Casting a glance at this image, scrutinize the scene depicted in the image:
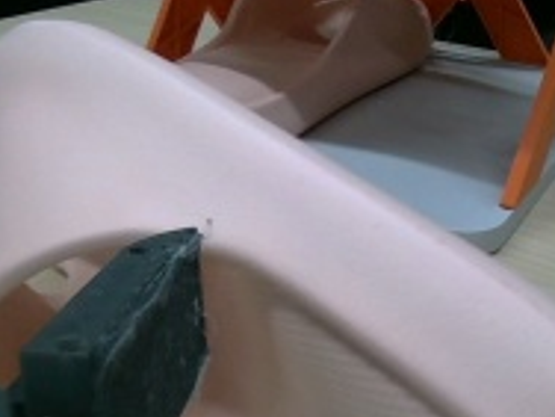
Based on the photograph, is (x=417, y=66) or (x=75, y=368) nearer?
(x=75, y=368)

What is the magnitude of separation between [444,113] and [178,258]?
0.32m

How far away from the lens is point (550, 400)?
83 mm

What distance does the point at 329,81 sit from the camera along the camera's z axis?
0.37m

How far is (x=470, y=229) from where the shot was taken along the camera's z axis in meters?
0.25

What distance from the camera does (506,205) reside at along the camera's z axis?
0.27 metres

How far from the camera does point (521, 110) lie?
381 mm

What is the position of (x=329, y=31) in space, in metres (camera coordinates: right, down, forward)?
(0.038, -0.126, 0.459)

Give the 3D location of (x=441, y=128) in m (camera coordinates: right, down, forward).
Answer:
(0.093, -0.045, 0.356)

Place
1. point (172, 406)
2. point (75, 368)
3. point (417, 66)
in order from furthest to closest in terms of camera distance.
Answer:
point (417, 66)
point (172, 406)
point (75, 368)

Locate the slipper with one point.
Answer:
(329,300)

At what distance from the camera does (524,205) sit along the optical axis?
11.04 inches

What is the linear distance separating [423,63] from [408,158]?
0.17 meters

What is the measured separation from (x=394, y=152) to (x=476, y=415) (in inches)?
9.89

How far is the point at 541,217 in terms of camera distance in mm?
289

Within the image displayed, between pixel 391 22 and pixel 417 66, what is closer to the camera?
pixel 391 22

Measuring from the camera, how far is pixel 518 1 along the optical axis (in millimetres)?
442

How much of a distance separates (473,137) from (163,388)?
11.57 inches
